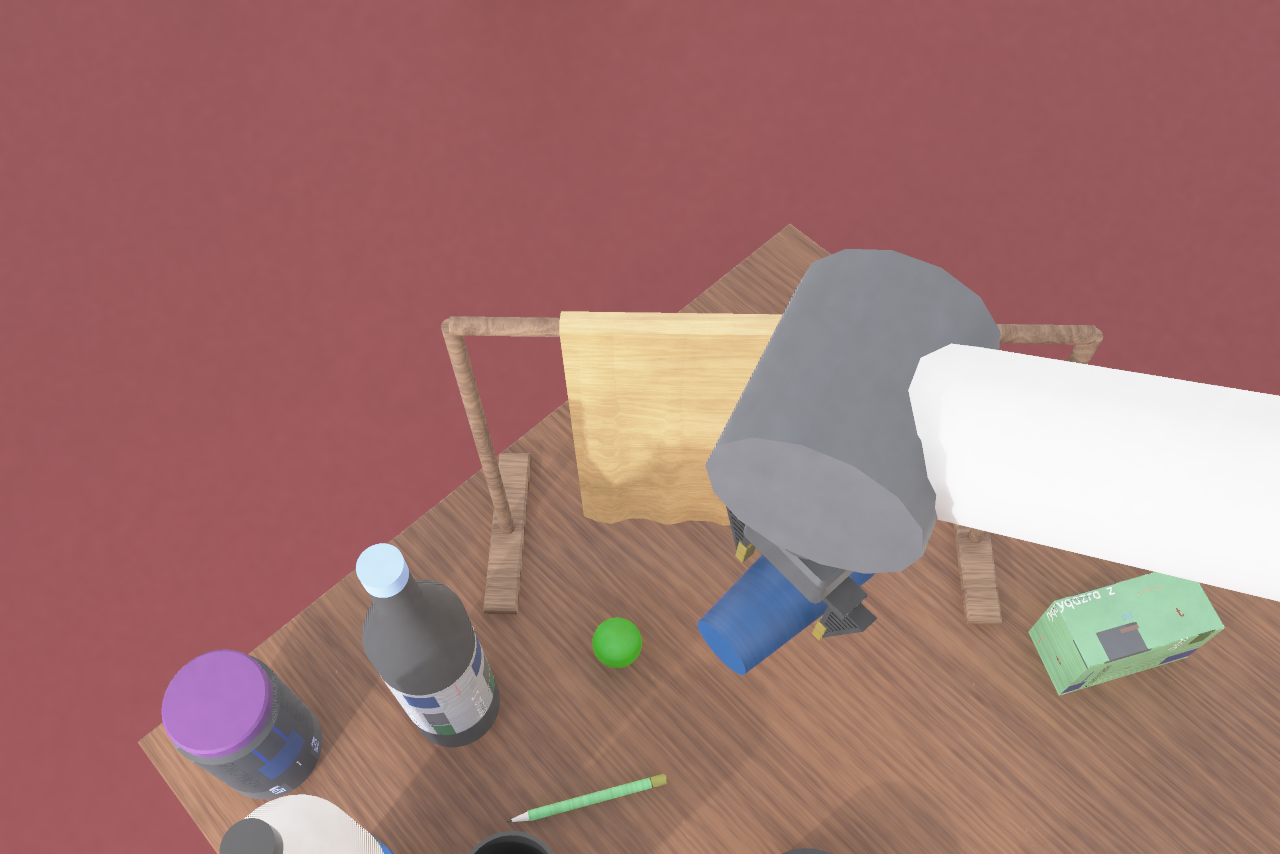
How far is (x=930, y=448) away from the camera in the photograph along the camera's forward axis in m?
0.467

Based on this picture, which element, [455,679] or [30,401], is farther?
[30,401]

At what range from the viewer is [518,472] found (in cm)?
105.7

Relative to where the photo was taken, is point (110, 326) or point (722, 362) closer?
point (722, 362)

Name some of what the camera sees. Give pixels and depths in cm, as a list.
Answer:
- jar [241, 724]: 80.6 cm
- ball [617, 642]: 94.0 cm

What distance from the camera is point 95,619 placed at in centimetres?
190.3

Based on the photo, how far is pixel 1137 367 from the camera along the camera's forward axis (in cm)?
212.5

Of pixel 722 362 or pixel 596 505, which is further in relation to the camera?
pixel 596 505

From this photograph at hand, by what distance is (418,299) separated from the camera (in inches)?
87.96

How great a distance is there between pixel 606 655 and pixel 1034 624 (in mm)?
372

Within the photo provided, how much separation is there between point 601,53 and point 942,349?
2.267 metres

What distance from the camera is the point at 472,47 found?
8.529ft

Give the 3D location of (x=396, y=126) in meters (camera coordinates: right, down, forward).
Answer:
(-0.542, -0.669, 2.476)

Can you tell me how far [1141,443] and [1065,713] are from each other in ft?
1.943

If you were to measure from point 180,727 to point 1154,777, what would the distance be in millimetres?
769

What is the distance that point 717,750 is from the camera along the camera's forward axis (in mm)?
934

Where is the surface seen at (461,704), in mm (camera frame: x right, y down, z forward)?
(-137, 214, 855)

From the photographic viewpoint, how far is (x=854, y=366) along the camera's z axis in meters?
0.475
